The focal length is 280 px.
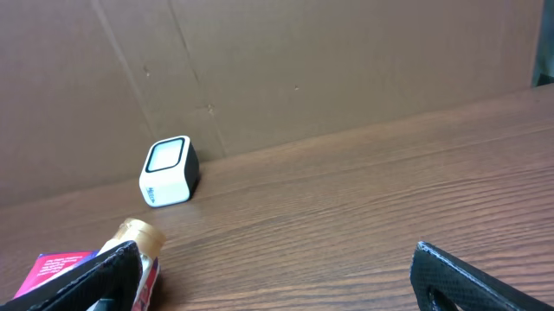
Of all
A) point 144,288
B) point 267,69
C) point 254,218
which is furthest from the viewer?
point 267,69

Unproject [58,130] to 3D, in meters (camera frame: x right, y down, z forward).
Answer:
(-0.509, -0.057, 0.655)

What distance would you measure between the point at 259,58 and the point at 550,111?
20.76 inches

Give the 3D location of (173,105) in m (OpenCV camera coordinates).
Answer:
(-0.224, -0.107, 0.620)

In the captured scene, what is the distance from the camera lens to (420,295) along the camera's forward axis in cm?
8.9

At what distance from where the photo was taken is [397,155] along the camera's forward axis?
47.8 cm

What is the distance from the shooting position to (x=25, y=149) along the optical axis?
0.682 metres

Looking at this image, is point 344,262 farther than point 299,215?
No

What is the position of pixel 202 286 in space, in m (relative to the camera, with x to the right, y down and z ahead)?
(-0.086, 0.157, 0.332)

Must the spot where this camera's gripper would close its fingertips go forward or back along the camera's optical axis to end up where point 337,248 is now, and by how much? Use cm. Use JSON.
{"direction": "forward", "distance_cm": 23.6}

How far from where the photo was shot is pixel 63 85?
0.607 m

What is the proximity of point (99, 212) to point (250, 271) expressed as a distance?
16.20 inches

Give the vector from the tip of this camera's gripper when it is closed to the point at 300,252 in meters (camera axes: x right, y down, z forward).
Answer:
(0.032, 0.085, 0.245)

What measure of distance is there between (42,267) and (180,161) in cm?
25.6

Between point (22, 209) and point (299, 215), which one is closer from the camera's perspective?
point (299, 215)

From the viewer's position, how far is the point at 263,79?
1.935 ft

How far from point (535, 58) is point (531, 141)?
257 mm

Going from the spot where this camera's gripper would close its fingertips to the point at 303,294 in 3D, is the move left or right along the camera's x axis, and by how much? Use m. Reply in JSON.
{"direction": "right", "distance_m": 0.030}

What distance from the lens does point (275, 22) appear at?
54.1 centimetres

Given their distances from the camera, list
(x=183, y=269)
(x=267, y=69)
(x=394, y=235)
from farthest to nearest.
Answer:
(x=267, y=69)
(x=183, y=269)
(x=394, y=235)

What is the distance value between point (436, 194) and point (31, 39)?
791mm

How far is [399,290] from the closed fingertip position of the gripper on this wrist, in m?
0.228

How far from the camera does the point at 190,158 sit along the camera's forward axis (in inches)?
21.99

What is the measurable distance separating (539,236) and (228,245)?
346 mm

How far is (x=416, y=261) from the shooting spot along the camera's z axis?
0.092 m

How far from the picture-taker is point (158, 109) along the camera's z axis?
62.6cm

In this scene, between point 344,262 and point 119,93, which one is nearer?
point 344,262
